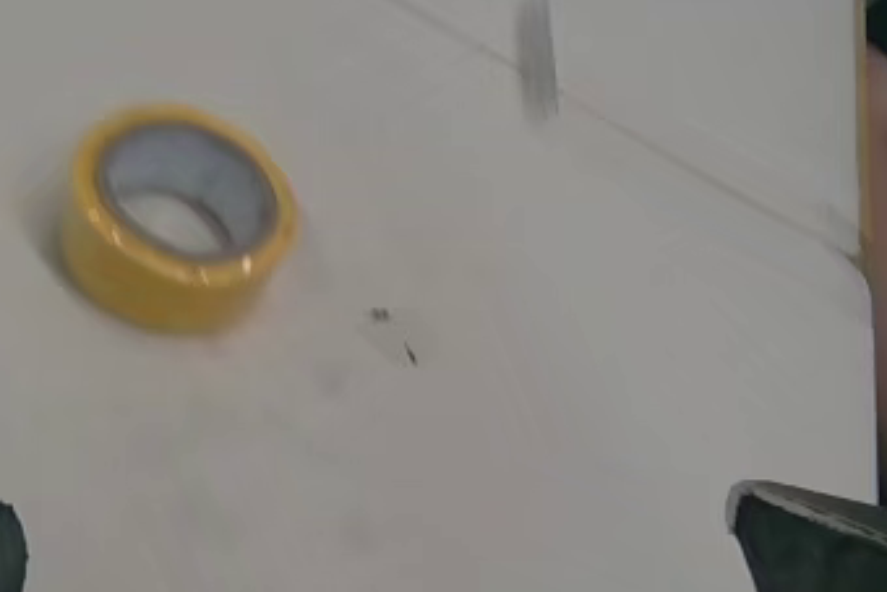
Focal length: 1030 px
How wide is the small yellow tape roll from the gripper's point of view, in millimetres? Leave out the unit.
43
